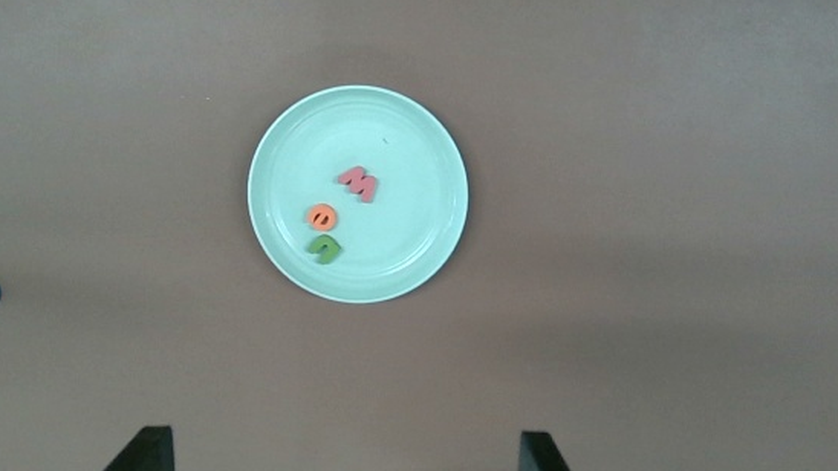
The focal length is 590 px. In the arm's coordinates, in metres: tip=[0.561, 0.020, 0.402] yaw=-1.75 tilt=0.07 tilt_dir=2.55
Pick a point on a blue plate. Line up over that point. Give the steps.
Blue plate: pixel (398, 237)
Going straight down, the gripper lands at: (386, 217)
Offset right in the picture ≈ 0.011 m
Offset up in the picture ≈ -0.020 m
Picture right, in the arm's axes = (cos(yaw), sin(yaw)) = (cos(-1.75), sin(-1.75)) = (-0.178, -0.984)
Picture up, in the arm's axes = (-sin(yaw), cos(yaw)) = (0.984, -0.178)
Move = offset right × picture right + offset up × picture up = 0.011 × (-0.178, -0.984) + (-0.020) × (0.984, -0.178) = (-0.022, -0.007) m
Target = tip + move = (0.561, 0.020) + (-0.022, -0.007) = (0.539, 0.013) m
Length of the move = √((-0.022)² + (-0.007)²) = 0.023 m
Lined up before the move (within 0.02 m)? 0.023 ≥ 0.02, so no
